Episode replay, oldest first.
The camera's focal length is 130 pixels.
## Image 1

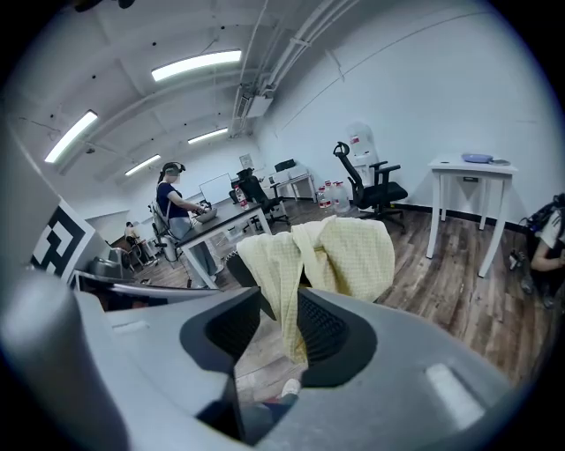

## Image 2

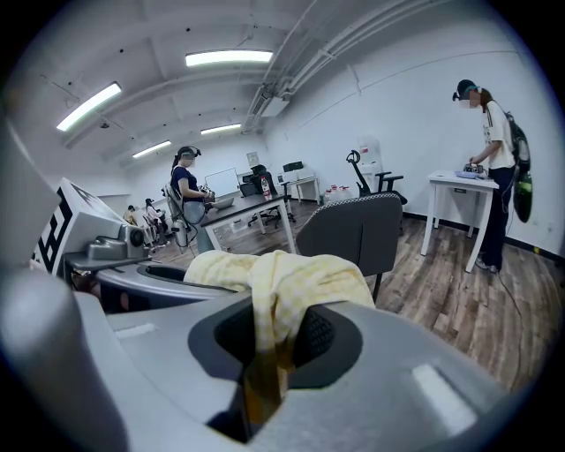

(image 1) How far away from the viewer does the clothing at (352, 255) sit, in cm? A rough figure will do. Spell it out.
Seventeen centimetres.
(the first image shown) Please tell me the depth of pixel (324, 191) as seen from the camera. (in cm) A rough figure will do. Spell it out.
Two hundred twenty-three centimetres.
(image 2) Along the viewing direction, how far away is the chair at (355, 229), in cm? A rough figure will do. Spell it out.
Thirty-nine centimetres.
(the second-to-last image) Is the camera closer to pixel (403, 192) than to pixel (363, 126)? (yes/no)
Yes.
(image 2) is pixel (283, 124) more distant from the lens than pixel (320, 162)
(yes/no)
Yes.
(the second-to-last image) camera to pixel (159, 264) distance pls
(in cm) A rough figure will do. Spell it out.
Two hundred ninety-five centimetres.
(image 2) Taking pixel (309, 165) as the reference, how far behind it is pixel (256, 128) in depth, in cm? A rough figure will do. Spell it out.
One hundred twenty centimetres.
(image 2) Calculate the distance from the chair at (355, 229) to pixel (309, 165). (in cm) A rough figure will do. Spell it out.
Three hundred thirty-two centimetres.
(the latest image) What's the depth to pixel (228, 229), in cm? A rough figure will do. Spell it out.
Three hundred sixteen centimetres.
